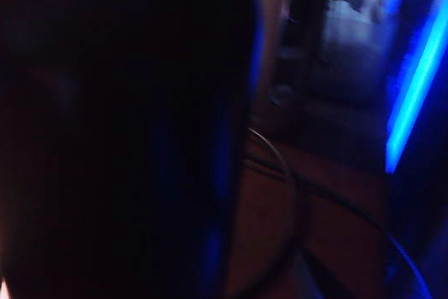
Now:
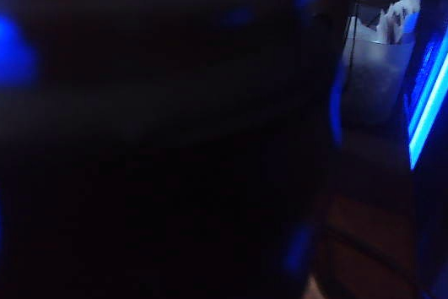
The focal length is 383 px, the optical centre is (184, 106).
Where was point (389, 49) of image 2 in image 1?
[373, 29]
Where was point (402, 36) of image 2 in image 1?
[385, 17]
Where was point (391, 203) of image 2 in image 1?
[367, 165]
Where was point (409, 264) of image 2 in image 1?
[377, 212]
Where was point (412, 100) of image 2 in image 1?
[398, 81]
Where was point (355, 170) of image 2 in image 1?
[337, 137]
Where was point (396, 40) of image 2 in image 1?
[379, 20]
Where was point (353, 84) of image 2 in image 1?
[339, 62]
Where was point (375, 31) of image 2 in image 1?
[360, 13]
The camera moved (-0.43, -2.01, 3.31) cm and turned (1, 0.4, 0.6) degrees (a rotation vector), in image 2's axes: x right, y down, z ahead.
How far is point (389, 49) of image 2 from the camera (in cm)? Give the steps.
Match in image 1: (373, 29)
Lens distortion: small
With the camera's turn undone = (373, 29) rotated by (-1, -0.4, -0.6) degrees = (368, 34)
Parallax in x = 368 - 389 = -21 px
Pixels from centre = 368 - 184 = 184 px
Depth = (focal length * move right - pixels from centre * move ahead) / parallax = (383 * (-0.43) - 184 * 3.31) / (-21) = (-164.69 - 609.04) / (-21) = -773.73 / (-21) = 36.8 cm
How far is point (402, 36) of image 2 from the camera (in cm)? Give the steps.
Match in image 1: (385, 17)
Lens distortion: small
With the camera's turn undone = (385, 17) rotated by (-1, -0.4, -0.6) degrees = (380, 22)
Parallax in x = 380 - 402 = -22 px
Pixels from centre = 380 - 184 = 196 px
Depth = (focal length * move right - pixels from centre * move ahead) / parallax = (383 * (-0.43) - 196 * 3.31) / (-22) = (-164.69 - 648.76) / (-22) = -813.45 / (-22) = 37.0 cm
